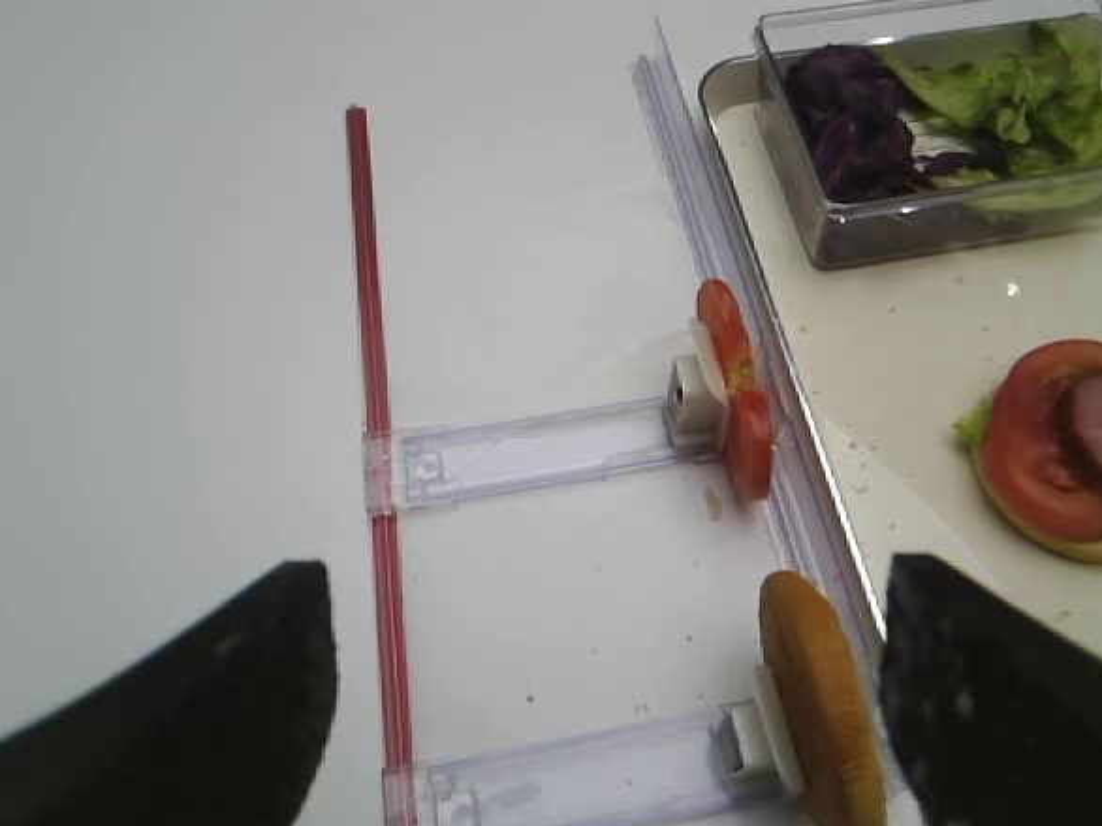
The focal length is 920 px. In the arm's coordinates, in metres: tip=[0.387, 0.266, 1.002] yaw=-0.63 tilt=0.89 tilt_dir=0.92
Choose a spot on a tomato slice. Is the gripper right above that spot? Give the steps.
Tomato slice: at (749, 422)
Where the gripper would land: (584, 820)
Offset right in the picture: about 0.062 m
Offset up in the picture: about 0.131 m
Picture right, in the arm's axes = (cos(yaw), sin(yaw)) = (cos(-0.63), sin(-0.63)) = (0.808, -0.589)
Picture up, in the arm's axes = (-sin(yaw), cos(yaw)) = (0.589, 0.808)
Move = offset right * picture right + offset up * picture up = 0.062 * (0.808, -0.589) + 0.131 * (0.589, 0.808) = (0.127, 0.069) m
New position = tip + move = (0.387, 0.266) + (0.127, 0.069) = (0.514, 0.335) m
Distance to move = sqrt(0.127^2 + 0.069^2) = 0.145 m
Lined up (within 0.02 m)? 0.145 >= 0.02, so no
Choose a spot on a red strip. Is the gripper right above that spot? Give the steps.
Red strip: at (386, 554)
Where the gripper would land: (584, 820)
Offset right in the picture: about -0.082 m
Offset up in the picture: about 0.101 m
Picture right, in the arm's axes = (cos(yaw), sin(yaw)) = (cos(-0.63), sin(-0.63)) = (0.808, -0.589)
Picture up, in the arm's axes = (-sin(yaw), cos(yaw)) = (0.589, 0.808)
Move = offset right * picture right + offset up * picture up = -0.082 * (0.808, -0.589) + 0.101 * (0.589, 0.808) = (-0.007, 0.130) m
New position = tip + move = (0.387, 0.266) + (-0.007, 0.130) = (0.380, 0.396) m
Distance to move = sqrt((-0.007)^2 + 0.130^2) = 0.130 m
Lined up (within 0.02 m)? 0.130 >= 0.02, so no
